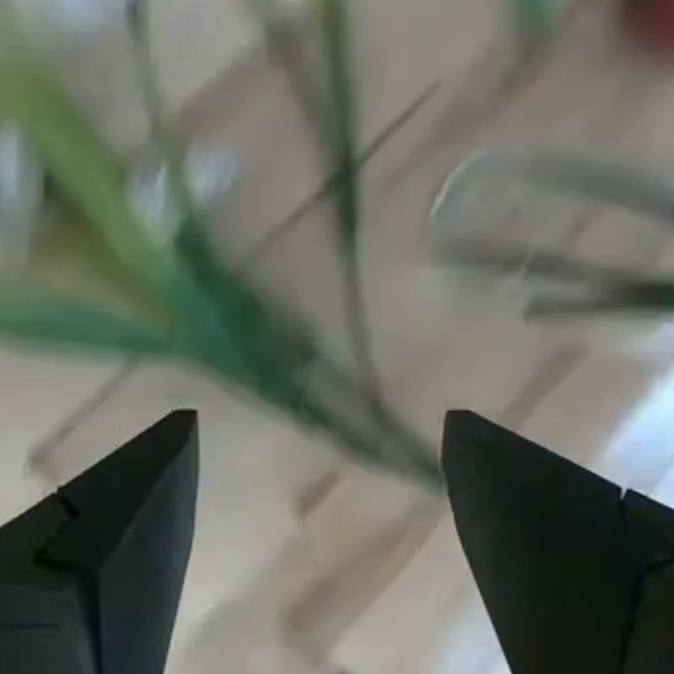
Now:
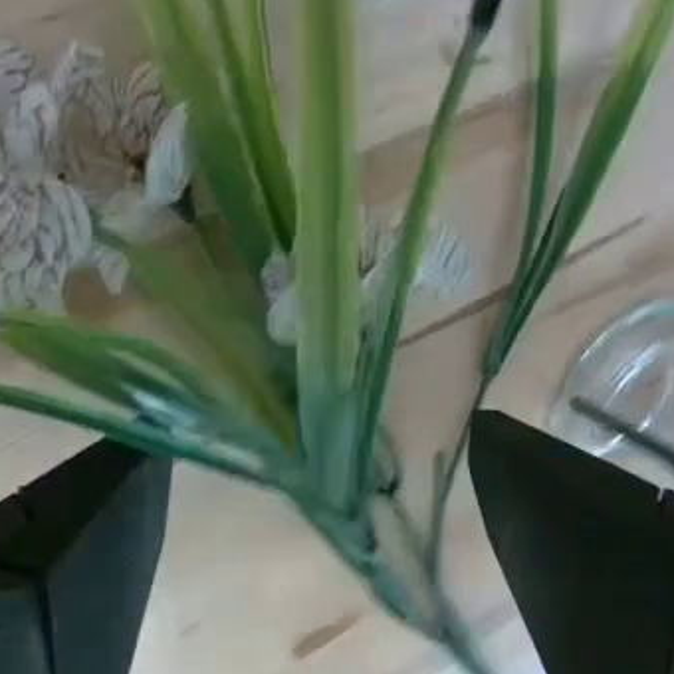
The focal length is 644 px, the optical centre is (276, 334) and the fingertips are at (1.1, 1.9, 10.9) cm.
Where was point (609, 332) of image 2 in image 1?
[445, 190]
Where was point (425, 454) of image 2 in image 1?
[335, 323]
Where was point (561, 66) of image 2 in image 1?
[283, 13]
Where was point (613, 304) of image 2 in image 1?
[437, 168]
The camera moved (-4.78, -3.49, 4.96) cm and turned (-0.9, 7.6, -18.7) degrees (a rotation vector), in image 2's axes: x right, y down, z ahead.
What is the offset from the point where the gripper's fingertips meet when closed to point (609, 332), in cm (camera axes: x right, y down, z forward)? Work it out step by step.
Same point in image 1: (445, 190)
Lens distortion: small
With the camera's turn undone = (445, 190) rotated by (0.9, -7.6, 18.7) degrees = (396, 231)
Parallax in x = 396 − 609 = -213 px
Pixels from centre = 396 − 276 = 120 px
Depth = (focal length × move right − pixels from centre × move ahead) ÷ parallax = (644 × (-4.78) − 120 × 4.96) ÷ (-213) = (-3078.32 − 595.2) ÷ (-213) = -3673.52 ÷ (-213) = 17.2 cm
Right of the camera = (x − centre x) × depth ÷ focal length = (609 − 276) × 17.2 ÷ 644 = 8.9 cm
Down from the camera = (y − centre y) × depth ÷ focal length = (332 − 334) × 17.2 ÷ 644 = -0.1 cm
From the fingertips = (right, down, depth) − fingertips = (8.9, -0.1, 17.2) − (1.1, 1.9, 10.9) = (7.8, -2.0, 6.3) cm
Between the fingers? no
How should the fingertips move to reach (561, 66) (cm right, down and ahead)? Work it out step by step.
Same point in image 1: (283, 13)
Lens distortion: small
With the camera's turn undone = (283, 13) rotated by (0.9, -7.6, 18.7) degrees = (304, 7)
Parallax in x = 304 − 561 = -257 px
Pixels from centre = 304 − 276 = 28 px
Depth = (focal length × move right − pixels from centre × move ahead) ÷ parallax = (644 × (-4.78) − 28 × 4.96) ÷ (-257) = (-3078.32 − 138.88) ÷ (-257) = -3217.2 ÷ (-257) = 12.5 cm
Right of the camera = (x − centre x) × depth ÷ focal length = (561 − 276) × 12.5 ÷ 644 = 5.5 cm
Down from the camera = (y − centre y) × depth ÷ focal length = (66 − 334) × 12.5 ÷ 644 = -5.2 cm
From the fingertips = (right, down, depth) − fingertips = (5.5, -5.2, 12.5) − (1.1, 1.9, 10.9) = (4.4, -7.1, 1.6) cm
Between the fingers? no
